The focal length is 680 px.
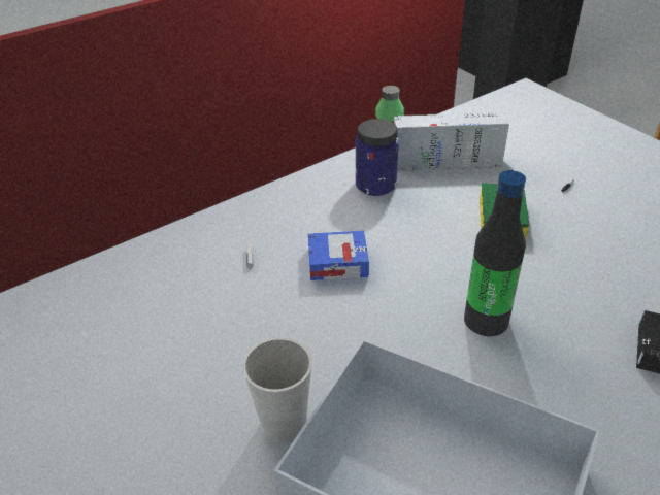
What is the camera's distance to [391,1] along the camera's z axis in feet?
4.582

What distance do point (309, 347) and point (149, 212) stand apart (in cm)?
57.6

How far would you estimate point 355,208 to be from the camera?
43.62 inches

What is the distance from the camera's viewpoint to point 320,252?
3.213 feet

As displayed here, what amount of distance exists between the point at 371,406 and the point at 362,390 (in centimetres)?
2.6

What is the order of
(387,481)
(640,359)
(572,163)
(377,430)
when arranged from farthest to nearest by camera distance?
(572,163)
(640,359)
(377,430)
(387,481)

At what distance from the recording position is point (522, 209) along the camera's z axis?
1043 millimetres

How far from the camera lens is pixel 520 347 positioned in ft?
2.867

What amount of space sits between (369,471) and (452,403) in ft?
0.412

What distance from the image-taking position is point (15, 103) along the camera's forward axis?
105.6 cm

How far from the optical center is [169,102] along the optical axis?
121.5 cm

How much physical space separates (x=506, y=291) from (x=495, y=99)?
66.1cm

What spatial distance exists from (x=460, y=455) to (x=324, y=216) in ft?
1.543

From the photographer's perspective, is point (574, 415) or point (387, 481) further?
point (574, 415)

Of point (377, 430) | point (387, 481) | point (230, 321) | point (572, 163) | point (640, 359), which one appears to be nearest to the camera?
point (387, 481)

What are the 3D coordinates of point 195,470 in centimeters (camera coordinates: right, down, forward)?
(-14.9, 24.7, 74.7)

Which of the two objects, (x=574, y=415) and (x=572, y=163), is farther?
(x=572, y=163)

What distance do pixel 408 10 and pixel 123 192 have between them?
706 mm

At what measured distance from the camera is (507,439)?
0.765 meters

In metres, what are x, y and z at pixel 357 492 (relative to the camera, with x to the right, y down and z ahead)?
(0.029, 0.261, 0.720)

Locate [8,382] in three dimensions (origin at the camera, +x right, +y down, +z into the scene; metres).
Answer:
(-0.403, 0.169, 0.848)

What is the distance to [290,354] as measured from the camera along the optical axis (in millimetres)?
757
